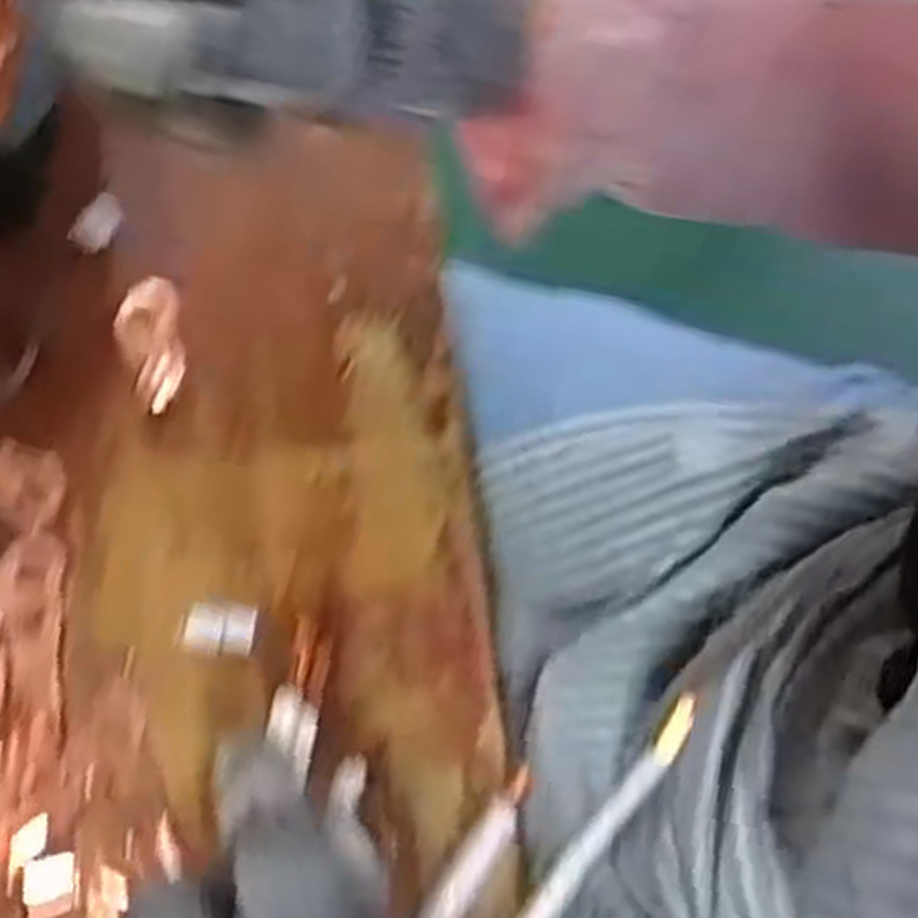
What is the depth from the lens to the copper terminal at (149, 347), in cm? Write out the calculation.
Edges: (143, 278), (160, 416)
Actual size across the line of sight ≈ 4.5 cm
Apparent size = √((160 - 143)² + (416 - 278)²) = 139 px
Focal length ≈ 1280 px
Distance from the camera = focal length · actual size / apparent size = 1280 · 4.5 / 139 = 41.4 cm
